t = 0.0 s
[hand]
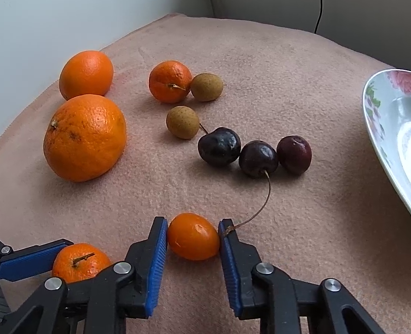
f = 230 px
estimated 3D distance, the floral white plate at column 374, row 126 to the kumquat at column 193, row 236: 13.3 cm
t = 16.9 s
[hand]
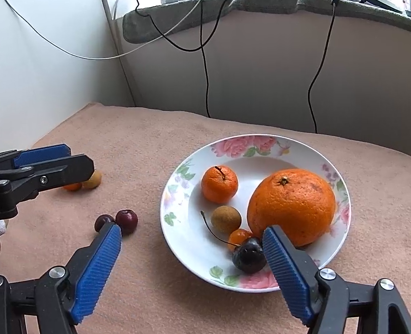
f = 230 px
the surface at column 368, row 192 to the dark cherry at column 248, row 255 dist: 17.2 cm
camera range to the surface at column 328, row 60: 33.3 cm
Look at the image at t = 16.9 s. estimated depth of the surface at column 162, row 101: 58.4 cm
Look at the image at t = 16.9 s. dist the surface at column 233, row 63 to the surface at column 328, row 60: 18.8 cm
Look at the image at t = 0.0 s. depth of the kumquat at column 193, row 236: 10.7 cm
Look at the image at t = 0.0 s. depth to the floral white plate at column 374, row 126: 11.9 cm
